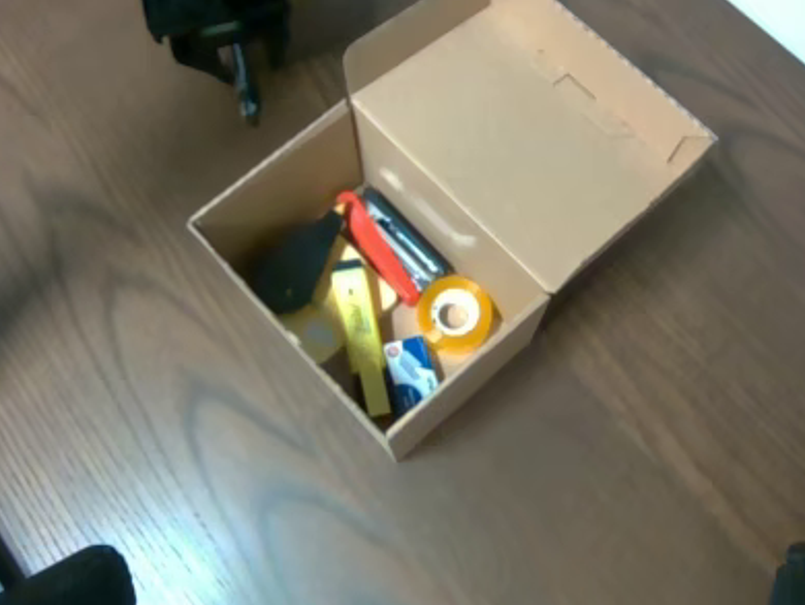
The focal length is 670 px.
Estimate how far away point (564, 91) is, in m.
0.45
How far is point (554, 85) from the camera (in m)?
0.46
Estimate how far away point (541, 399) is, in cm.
49.3
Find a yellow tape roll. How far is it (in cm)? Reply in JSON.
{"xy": [455, 310], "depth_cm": 50.1}
